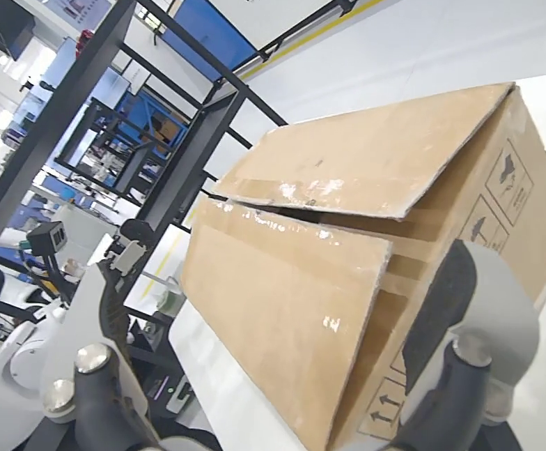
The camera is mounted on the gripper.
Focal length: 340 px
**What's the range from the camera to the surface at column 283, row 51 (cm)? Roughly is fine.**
369

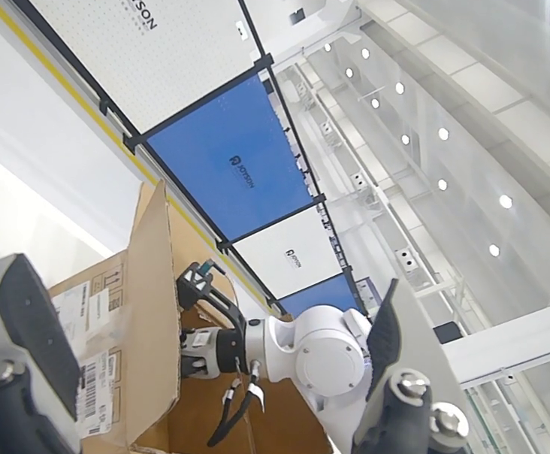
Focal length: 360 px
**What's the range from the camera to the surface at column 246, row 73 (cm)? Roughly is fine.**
257

